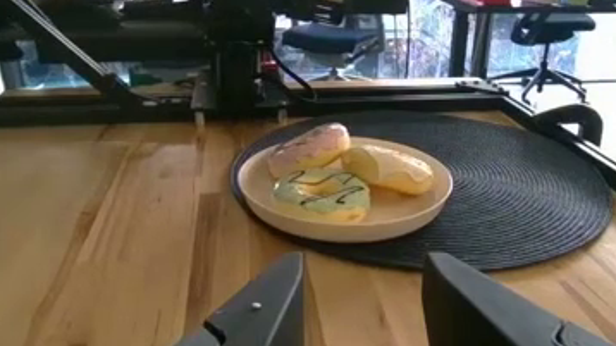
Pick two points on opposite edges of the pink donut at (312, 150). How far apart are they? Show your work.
Real span ≈ 7.9 cm
Opposite edges: (270, 171), (347, 133)
Span in pixels = √((347 − 270)² + (171 − 133)²) = 86 px
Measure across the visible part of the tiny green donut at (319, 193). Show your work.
Real span ≈ 7.8 cm
Opposite edges: (274, 196), (369, 196)
Span in pixels = 369 − 274 = 95 px
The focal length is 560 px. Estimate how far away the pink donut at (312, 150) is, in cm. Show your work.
Depth = focal length × real span ÷ span in pixels = 560 × 7.9 ÷ 86 = 51.4 cm
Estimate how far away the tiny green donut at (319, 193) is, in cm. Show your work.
Depth = focal length × real span ÷ span in pixels = 560 × 7.8 ÷ 95 = 46.0 cm
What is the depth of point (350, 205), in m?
0.451
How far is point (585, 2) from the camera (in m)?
2.459
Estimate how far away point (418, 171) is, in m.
0.495
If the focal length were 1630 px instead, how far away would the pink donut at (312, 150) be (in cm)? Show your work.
Depth = focal length × real span ÷ span in pixels = 1630 × 7.9 ÷ 86 = 149.7 cm
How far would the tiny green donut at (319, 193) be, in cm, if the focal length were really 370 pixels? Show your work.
Depth = focal length × real span ÷ span in pixels = 370 × 7.8 ÷ 95 = 30.4 cm
